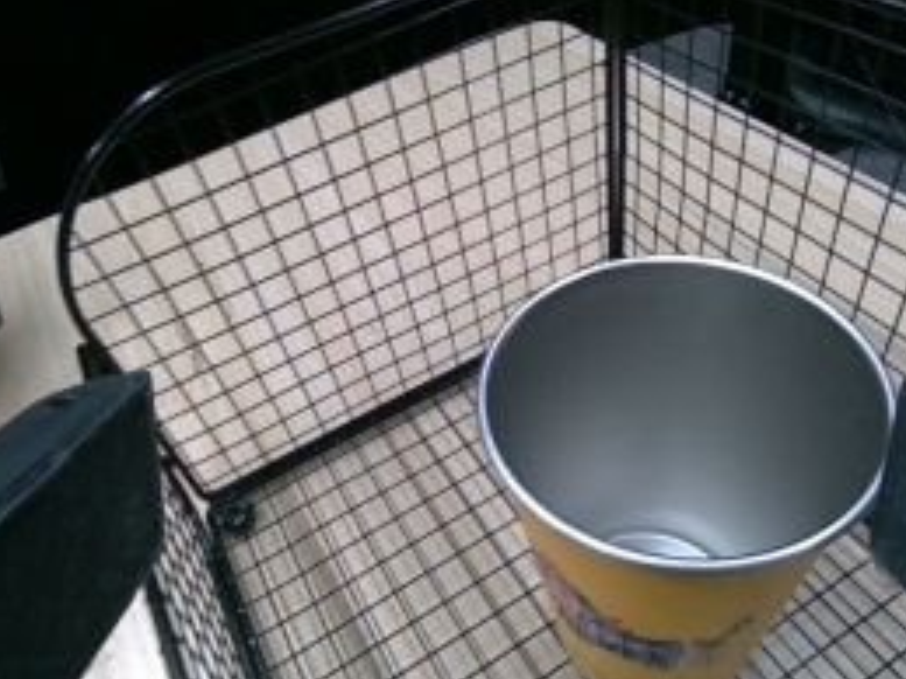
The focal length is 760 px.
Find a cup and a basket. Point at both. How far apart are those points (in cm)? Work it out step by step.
Cup: pixel (683, 404), depth ~ 22.0 cm
Basket: pixel (617, 155), depth ~ 29.5 cm
Difference in the image plane ~ 9.0 cm
Depth difference = 29.5 - 22.0 = 7.5 cm
Straight-line distance = sqrt(difference in the image plane**2 + depth difference**2) = sqrt(9.0**2 + 7.5**2) = 11.7 cm
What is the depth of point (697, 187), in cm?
39.8
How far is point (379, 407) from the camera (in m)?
0.33
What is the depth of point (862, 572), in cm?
24.7
